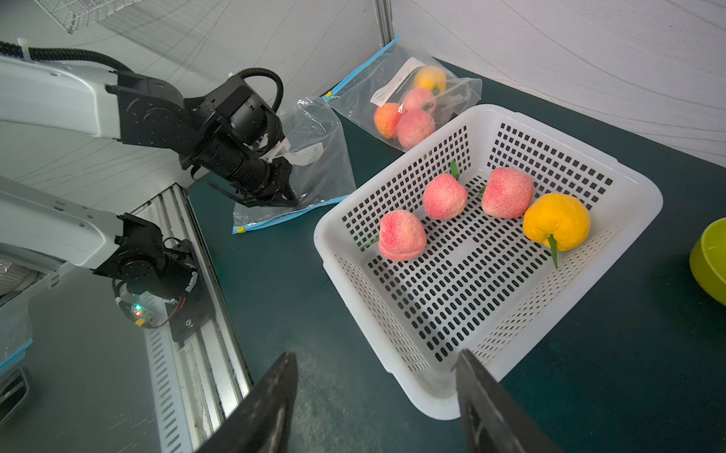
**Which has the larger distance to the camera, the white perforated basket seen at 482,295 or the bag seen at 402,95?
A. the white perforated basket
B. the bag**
B

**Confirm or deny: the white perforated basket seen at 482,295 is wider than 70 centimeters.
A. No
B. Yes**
A

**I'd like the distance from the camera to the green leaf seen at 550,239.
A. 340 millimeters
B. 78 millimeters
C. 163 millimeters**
A

